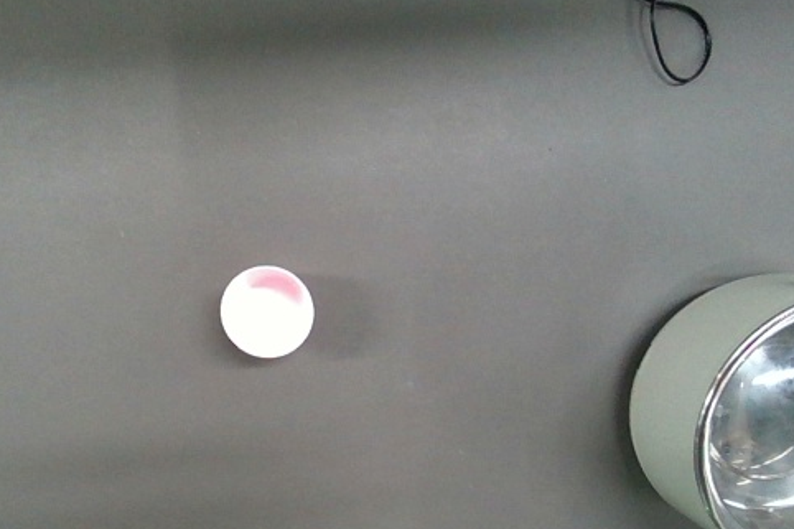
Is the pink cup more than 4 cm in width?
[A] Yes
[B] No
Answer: [A] Yes
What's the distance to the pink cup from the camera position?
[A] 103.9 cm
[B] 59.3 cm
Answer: [B] 59.3 cm
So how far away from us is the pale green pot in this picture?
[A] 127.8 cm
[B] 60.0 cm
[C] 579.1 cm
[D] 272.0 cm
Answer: [B] 60.0 cm
